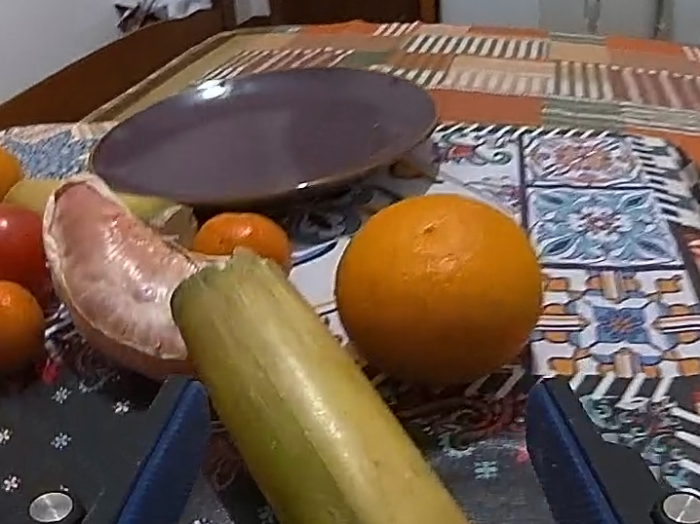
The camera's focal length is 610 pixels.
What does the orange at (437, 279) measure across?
approximately 2.3 inches
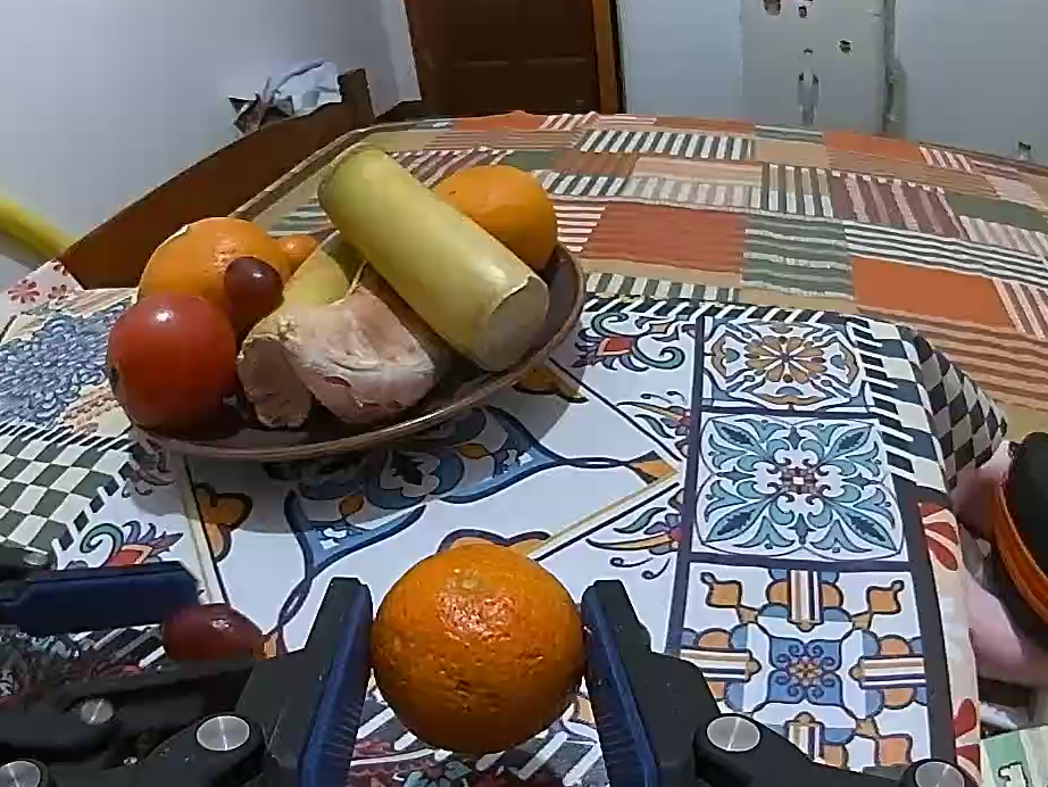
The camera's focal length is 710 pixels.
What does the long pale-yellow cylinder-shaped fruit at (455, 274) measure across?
approximately 1.4 inches
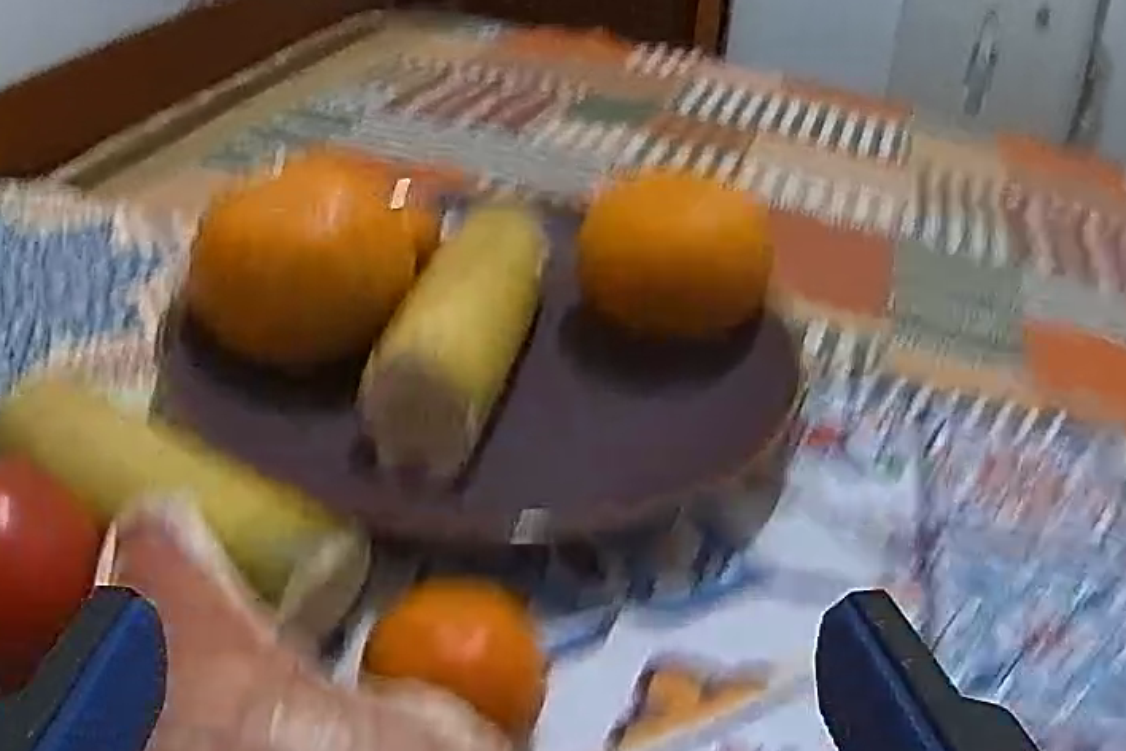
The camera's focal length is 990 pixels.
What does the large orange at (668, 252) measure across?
approximately 2.4 inches
